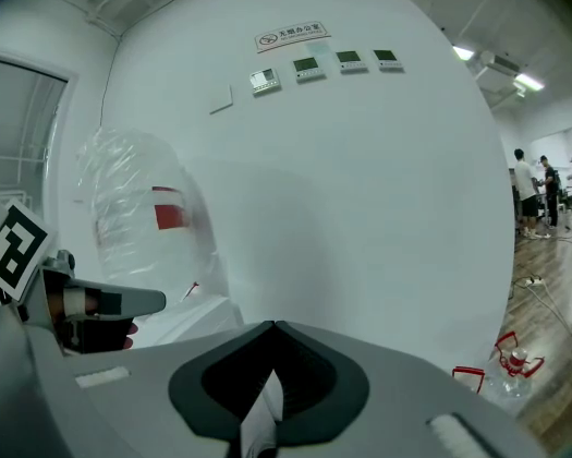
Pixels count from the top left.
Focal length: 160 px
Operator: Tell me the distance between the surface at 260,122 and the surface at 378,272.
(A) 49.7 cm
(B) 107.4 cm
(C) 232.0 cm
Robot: (A)
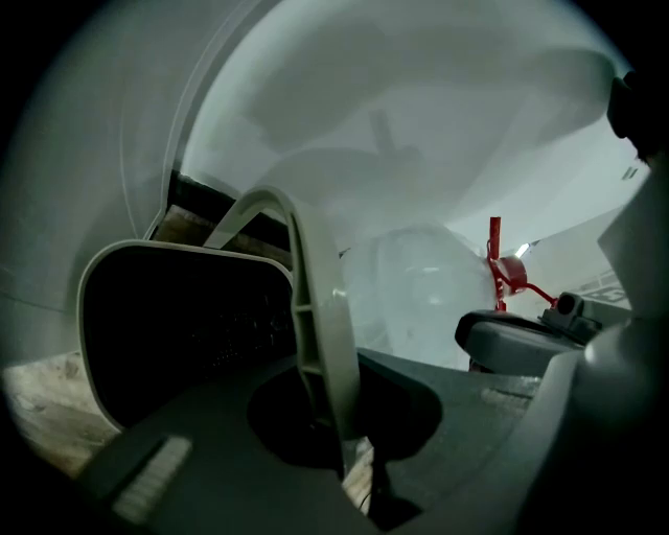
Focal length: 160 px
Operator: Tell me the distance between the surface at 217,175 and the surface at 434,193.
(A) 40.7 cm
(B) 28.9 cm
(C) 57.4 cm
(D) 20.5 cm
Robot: (A)
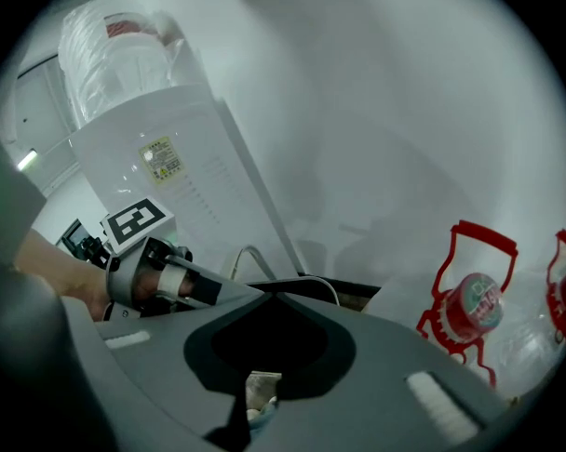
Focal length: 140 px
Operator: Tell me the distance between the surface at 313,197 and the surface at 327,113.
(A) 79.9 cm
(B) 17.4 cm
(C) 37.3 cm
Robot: (B)
